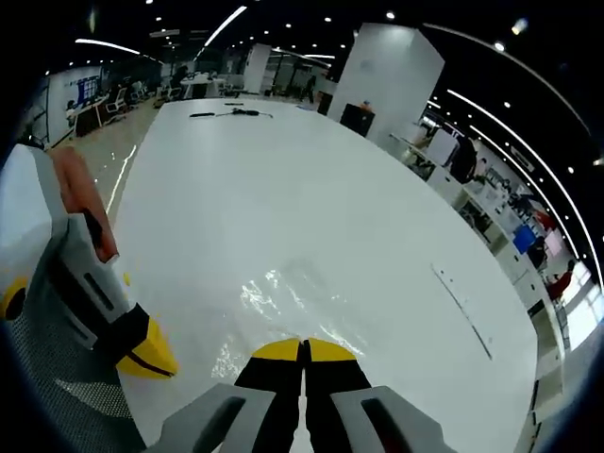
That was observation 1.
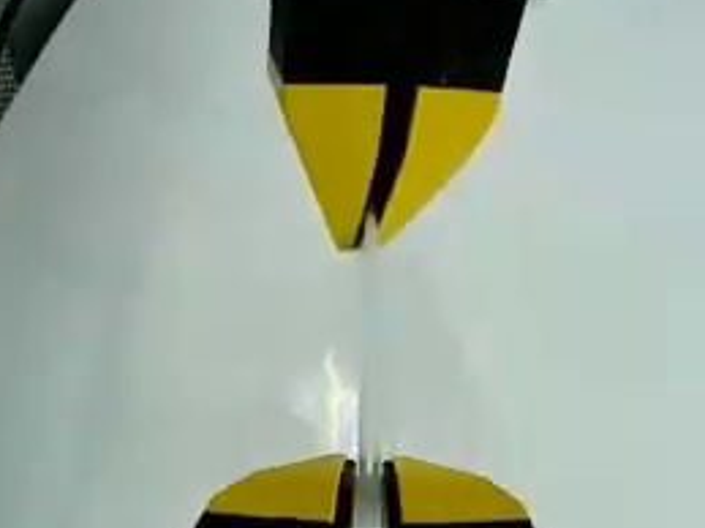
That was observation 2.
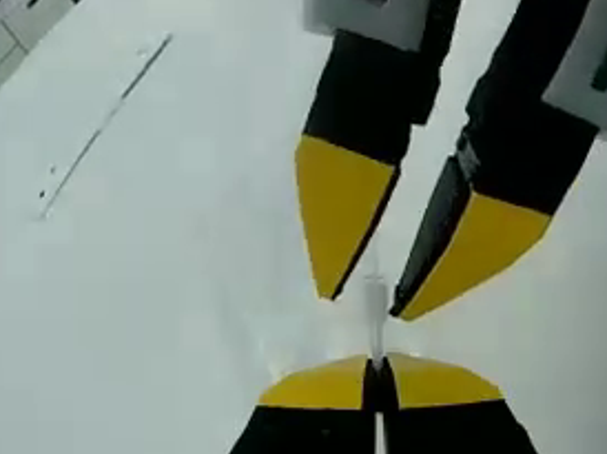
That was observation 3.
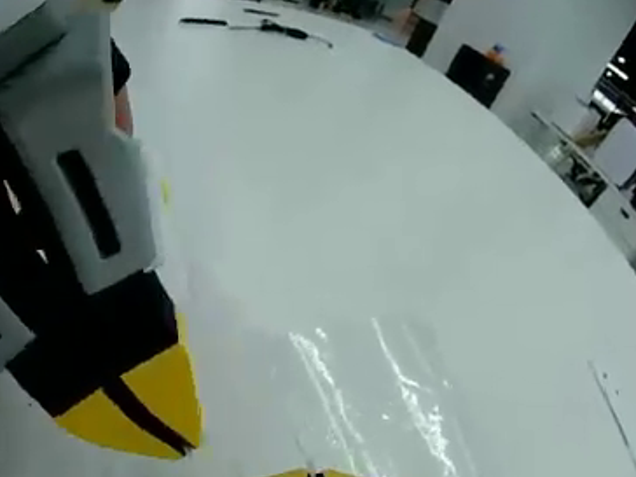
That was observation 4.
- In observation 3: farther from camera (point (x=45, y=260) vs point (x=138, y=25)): Point (x=138, y=25).
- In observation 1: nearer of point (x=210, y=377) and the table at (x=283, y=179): Point (x=210, y=377).
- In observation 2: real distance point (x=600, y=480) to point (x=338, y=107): 11.4 inches.
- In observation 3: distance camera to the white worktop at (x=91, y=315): 13.7 inches.
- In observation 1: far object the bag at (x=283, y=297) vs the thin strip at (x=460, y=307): The thin strip.
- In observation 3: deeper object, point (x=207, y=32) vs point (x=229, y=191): Point (x=207, y=32).
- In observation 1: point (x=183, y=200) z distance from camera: 12.4 inches.
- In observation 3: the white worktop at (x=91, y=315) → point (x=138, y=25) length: 20.0 inches.
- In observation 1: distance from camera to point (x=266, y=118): 33.4 inches.
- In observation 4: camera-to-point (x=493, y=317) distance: 13.9 inches.
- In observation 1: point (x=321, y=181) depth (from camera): 19.6 inches.
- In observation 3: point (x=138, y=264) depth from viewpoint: 14.1 inches.
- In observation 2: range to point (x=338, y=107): 4.5 inches.
